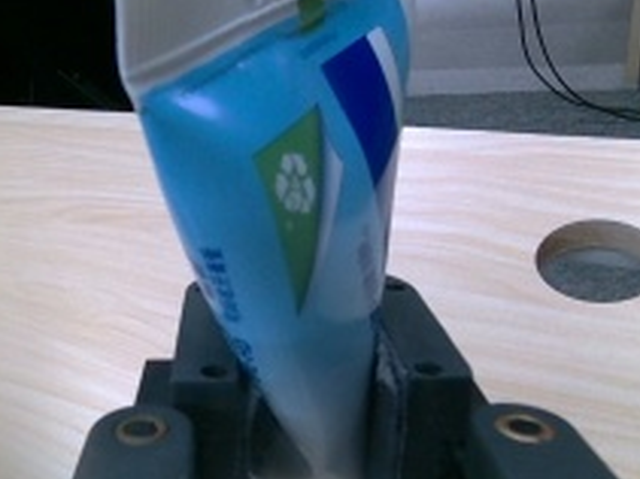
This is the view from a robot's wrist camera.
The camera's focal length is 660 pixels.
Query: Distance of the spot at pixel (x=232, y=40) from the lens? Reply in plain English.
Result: From the viewpoint of this photo, the spot at pixel (x=232, y=40) is 2.5 inches away.
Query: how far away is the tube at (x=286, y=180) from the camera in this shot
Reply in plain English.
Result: From the lens, the tube at (x=286, y=180) is about 2.6 inches away.
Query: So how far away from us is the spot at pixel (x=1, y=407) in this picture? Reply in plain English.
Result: The range from the camera to the spot at pixel (x=1, y=407) is 12.4 inches.
